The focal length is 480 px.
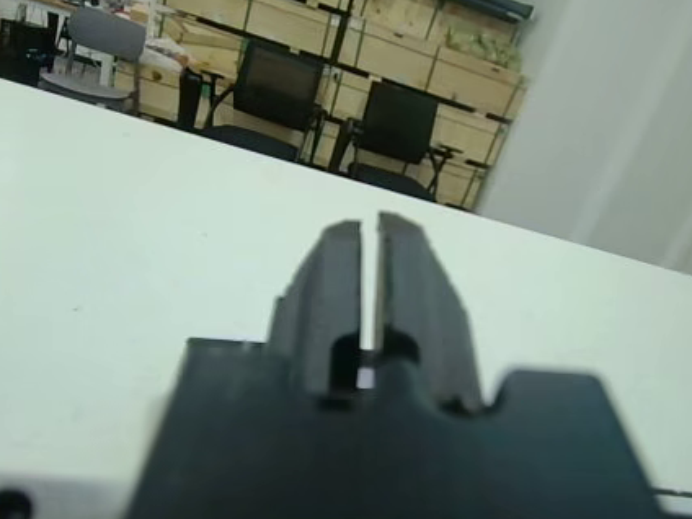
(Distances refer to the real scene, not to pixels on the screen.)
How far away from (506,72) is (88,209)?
293.8cm

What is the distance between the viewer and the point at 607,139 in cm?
256.5

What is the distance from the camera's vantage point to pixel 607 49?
8.159ft

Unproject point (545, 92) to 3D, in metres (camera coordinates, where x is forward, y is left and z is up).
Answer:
(2.629, -1.101, 0.922)

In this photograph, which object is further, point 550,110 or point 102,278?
point 550,110

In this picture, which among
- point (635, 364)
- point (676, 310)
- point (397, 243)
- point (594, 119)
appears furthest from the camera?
point (594, 119)

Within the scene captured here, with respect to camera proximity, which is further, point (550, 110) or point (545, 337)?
point (550, 110)

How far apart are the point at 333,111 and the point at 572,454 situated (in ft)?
10.22

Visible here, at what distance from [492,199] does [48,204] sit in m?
2.77

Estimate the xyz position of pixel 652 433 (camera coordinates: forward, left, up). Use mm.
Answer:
(288, -190, -108)

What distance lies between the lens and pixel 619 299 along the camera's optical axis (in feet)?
1.73

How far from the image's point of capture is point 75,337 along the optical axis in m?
0.22

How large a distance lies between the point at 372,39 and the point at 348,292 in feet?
10.51

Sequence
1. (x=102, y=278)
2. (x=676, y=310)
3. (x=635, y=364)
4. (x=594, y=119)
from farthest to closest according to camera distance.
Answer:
(x=594, y=119) > (x=676, y=310) > (x=635, y=364) > (x=102, y=278)

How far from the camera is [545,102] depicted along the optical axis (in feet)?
8.68

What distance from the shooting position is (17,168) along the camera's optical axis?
38.9 centimetres

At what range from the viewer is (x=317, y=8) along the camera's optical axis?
116.28 inches

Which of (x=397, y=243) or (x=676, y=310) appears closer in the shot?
(x=397, y=243)

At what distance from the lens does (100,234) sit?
0.33 m

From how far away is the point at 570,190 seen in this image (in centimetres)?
266.3

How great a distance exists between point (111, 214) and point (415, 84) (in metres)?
2.88

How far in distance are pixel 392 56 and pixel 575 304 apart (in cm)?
283.9

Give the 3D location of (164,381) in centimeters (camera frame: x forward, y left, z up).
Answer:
(21.0, 7.8, -5.3)
